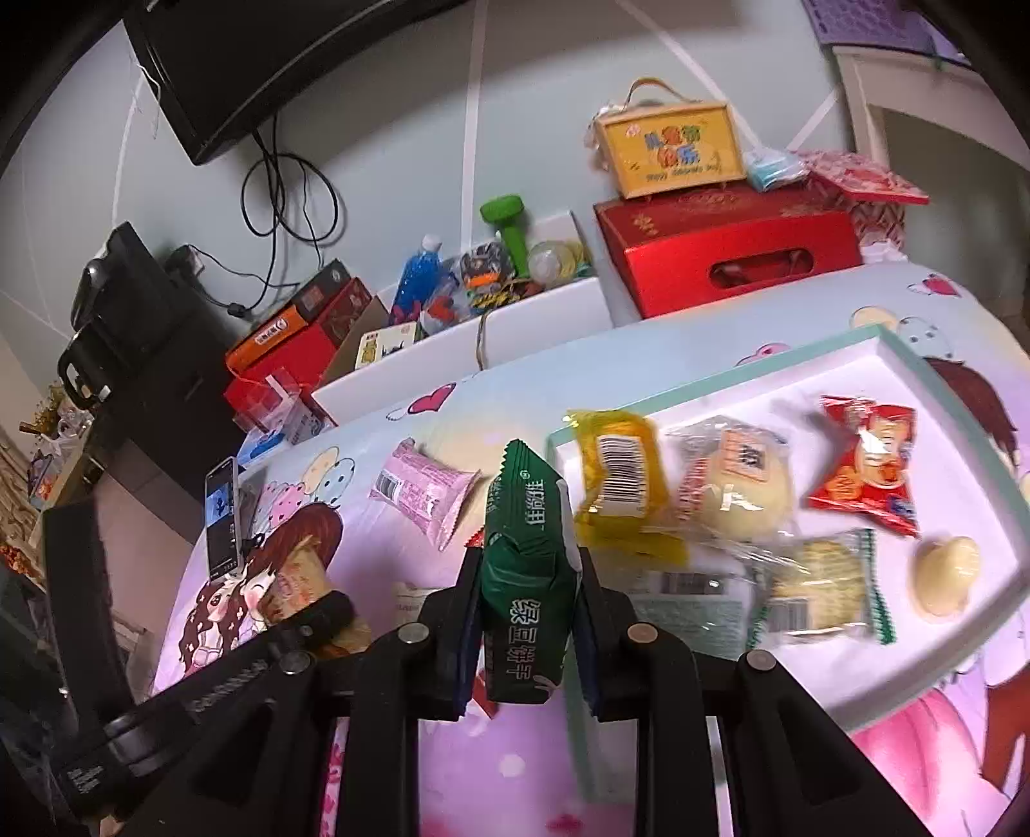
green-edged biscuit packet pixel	<828, 583>
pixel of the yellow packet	<615, 474>
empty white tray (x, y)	Not visible
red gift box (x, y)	<728, 252>
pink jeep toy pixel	Not in this picture
